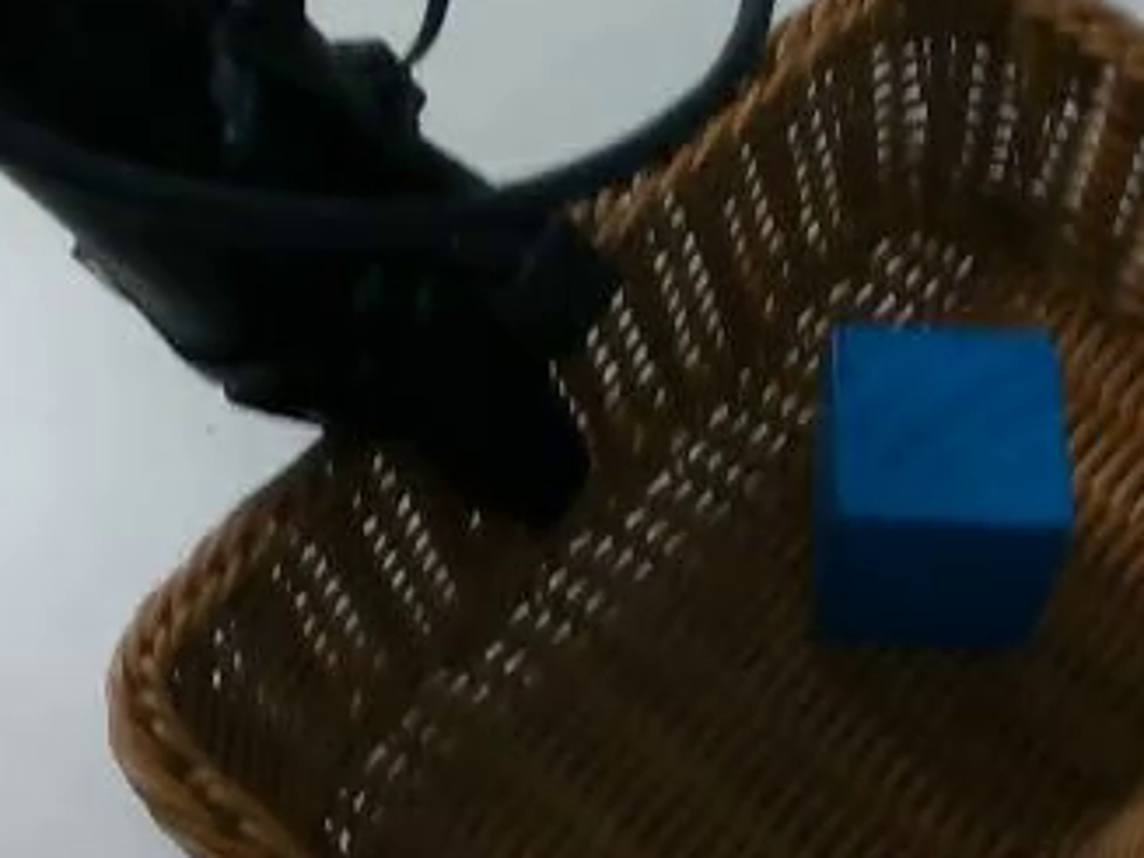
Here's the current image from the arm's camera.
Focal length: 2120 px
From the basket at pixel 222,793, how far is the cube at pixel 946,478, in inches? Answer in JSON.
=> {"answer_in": 6.9}
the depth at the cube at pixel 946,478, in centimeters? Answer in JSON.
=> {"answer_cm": 47.7}
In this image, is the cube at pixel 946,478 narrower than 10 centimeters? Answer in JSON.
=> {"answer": true}
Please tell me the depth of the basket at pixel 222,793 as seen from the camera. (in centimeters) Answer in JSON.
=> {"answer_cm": 42.8}
